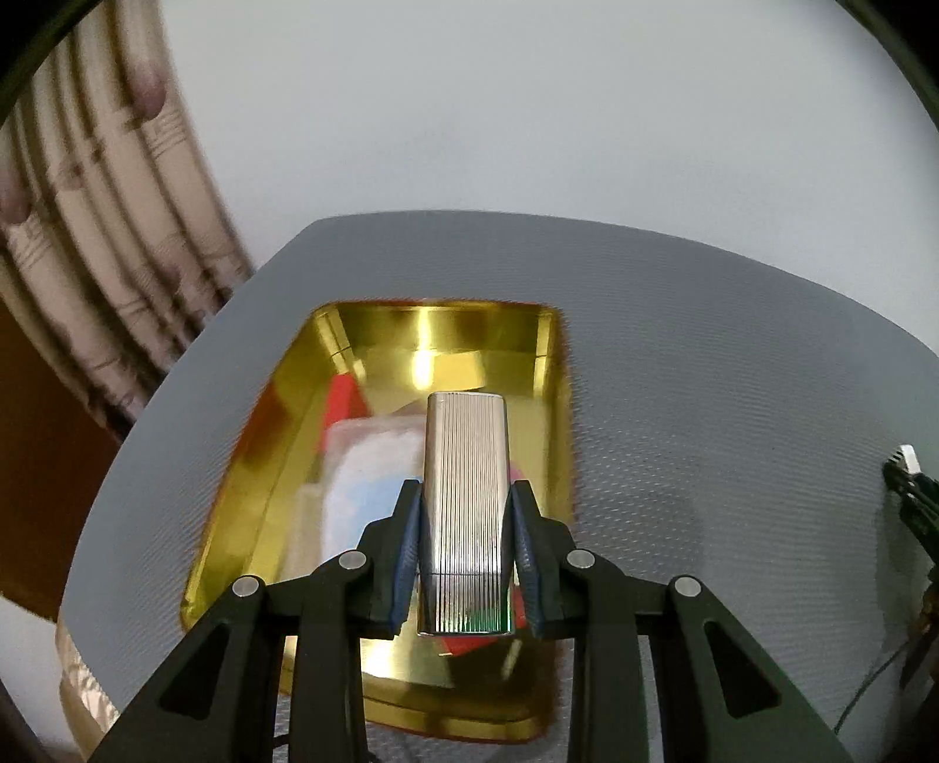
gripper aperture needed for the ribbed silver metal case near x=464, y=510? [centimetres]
About 2.7 centimetres
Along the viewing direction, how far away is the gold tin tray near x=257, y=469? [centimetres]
About 20.6 centimetres
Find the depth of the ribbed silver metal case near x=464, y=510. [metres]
About 0.106 metres
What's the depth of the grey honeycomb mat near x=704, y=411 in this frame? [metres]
About 0.207 metres
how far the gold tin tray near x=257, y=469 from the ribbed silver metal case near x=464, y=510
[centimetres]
About 16.9 centimetres
